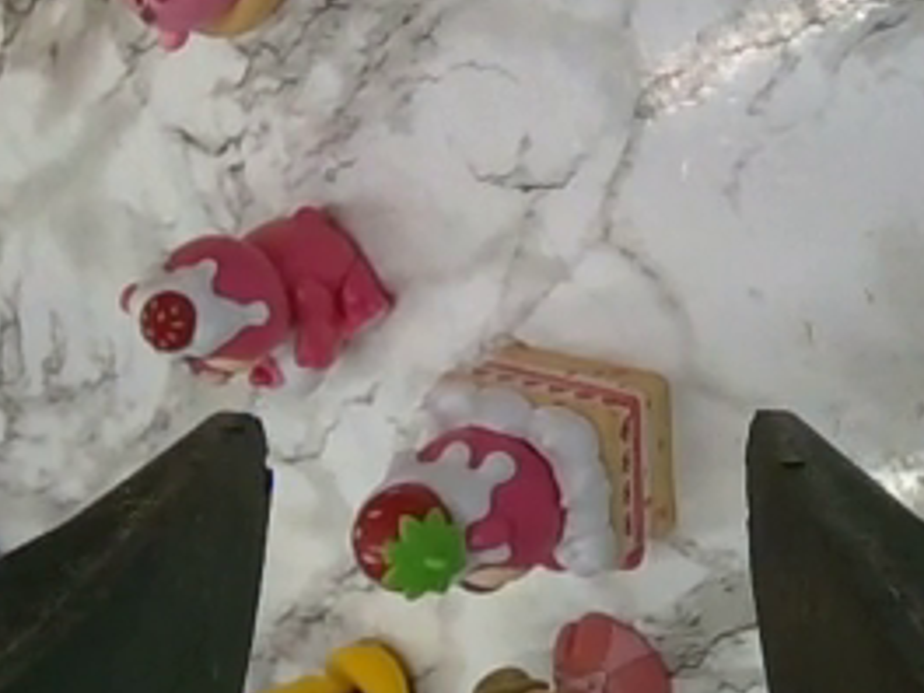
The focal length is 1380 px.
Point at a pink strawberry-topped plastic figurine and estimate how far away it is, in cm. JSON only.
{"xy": [288, 288], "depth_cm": 33.3}
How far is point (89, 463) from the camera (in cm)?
46.9
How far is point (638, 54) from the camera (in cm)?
28.3
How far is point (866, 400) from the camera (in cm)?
27.1
